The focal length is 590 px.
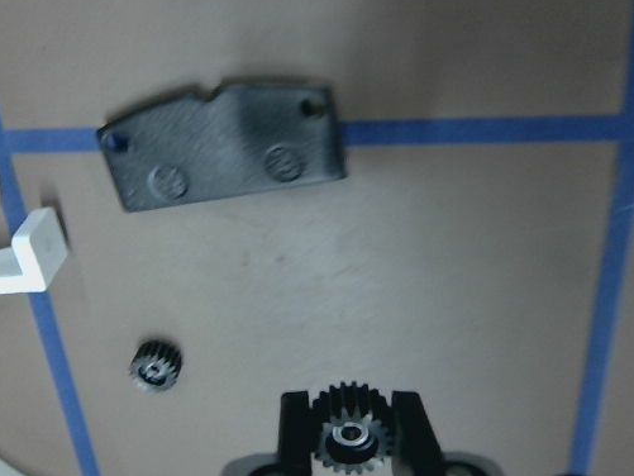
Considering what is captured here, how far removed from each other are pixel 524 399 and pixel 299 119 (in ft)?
0.50

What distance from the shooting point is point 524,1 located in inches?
6.98

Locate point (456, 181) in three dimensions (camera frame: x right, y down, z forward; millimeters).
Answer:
(49, -20, 206)

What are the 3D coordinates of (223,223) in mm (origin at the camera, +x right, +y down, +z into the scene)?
(-36, -6, 222)

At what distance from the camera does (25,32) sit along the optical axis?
193 mm

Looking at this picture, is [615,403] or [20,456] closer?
[615,403]

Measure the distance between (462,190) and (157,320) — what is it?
0.13m

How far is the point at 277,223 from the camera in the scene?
0.22 metres

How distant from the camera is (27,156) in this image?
0.708ft

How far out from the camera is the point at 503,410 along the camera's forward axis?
0.833 ft

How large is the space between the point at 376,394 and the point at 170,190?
10.7 centimetres

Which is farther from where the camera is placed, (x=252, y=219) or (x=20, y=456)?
(x=20, y=456)

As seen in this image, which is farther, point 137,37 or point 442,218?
point 442,218

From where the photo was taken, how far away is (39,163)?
217mm

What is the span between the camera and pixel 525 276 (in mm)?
222

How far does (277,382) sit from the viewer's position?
25.8 cm

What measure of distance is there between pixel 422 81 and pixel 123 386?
0.18 meters

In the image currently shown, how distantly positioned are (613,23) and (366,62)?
0.251ft

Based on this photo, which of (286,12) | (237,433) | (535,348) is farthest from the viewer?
(237,433)

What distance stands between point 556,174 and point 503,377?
0.09 metres

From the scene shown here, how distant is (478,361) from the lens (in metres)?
0.24

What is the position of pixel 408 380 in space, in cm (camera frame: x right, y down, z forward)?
(3.8, 6.0, 25.0)

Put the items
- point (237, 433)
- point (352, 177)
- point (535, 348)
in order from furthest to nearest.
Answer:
point (237, 433) > point (535, 348) > point (352, 177)
